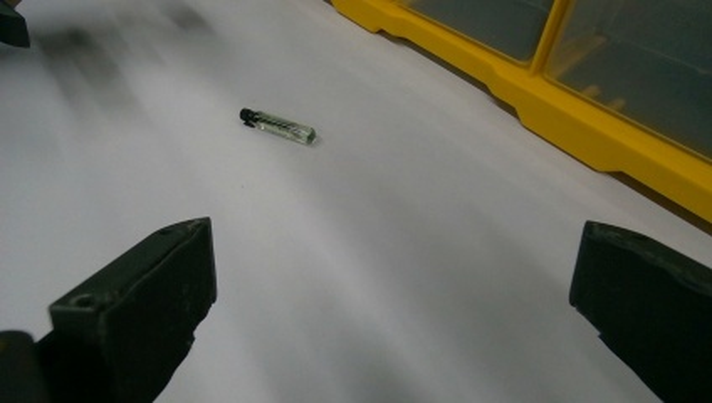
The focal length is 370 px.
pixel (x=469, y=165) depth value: 204 mm
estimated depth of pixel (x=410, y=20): 254 mm
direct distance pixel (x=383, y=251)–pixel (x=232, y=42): 227 mm
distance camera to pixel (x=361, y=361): 147 mm
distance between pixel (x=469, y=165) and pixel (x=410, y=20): 120 mm
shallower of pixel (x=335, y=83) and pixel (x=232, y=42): pixel (x=335, y=83)
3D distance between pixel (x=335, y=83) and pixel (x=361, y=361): 184 mm
